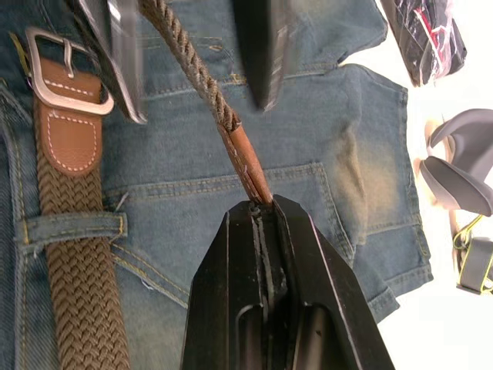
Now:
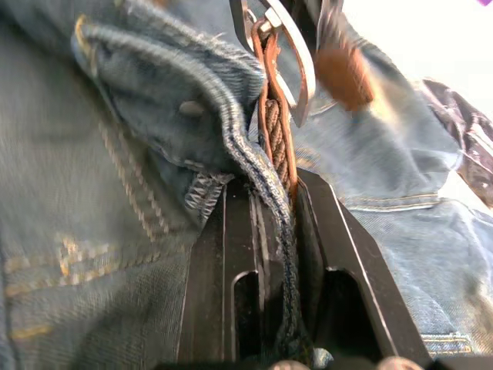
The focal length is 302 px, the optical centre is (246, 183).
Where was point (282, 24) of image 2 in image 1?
out of view
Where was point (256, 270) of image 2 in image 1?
on the gripper
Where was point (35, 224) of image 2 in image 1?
out of view
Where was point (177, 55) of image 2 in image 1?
out of view
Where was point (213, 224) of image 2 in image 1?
on the gripper
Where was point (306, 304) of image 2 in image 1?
on the gripper
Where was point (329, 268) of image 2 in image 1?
on the gripper
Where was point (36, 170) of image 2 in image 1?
out of view
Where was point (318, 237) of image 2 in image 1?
on the gripper
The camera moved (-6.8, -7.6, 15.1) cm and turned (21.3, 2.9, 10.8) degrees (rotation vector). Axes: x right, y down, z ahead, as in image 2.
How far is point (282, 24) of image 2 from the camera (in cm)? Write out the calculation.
In image 1: out of view, so can't triangulate
Depth ≈ 8.4 cm
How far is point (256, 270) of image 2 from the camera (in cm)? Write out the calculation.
In image 1: it moves with the camera, so can't triangulate
Depth ≈ 5.7 cm
